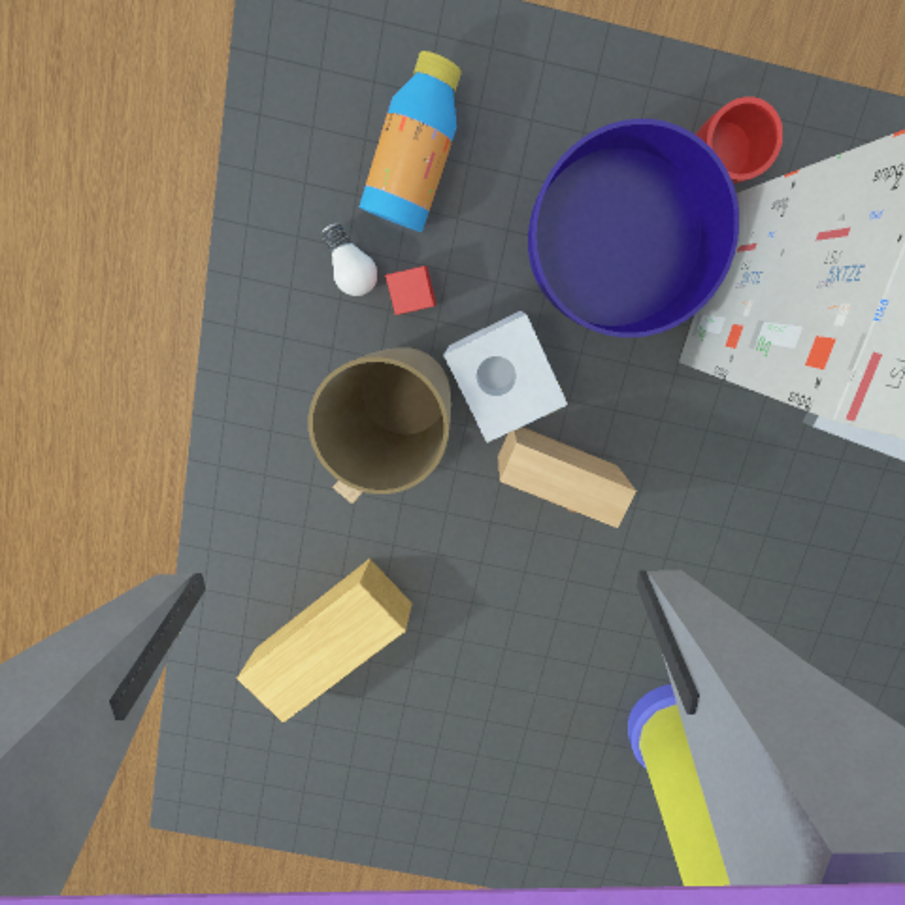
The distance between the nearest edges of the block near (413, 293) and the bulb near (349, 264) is 0.3 in.
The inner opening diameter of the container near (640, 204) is 5.2 in.
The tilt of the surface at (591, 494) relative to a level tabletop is 0 deg.
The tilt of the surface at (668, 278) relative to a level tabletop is 0 deg.
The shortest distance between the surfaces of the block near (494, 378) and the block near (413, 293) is 1.3 in.
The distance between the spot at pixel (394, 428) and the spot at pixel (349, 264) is 5.2 in.
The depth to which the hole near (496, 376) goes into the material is 1.3 in.
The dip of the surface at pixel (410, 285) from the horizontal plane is 0 deg.
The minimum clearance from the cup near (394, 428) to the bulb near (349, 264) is 1.7 in.
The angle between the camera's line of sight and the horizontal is 75 deg.
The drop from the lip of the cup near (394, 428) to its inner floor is 5.1 in.
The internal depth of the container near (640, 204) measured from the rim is 2.4 in.
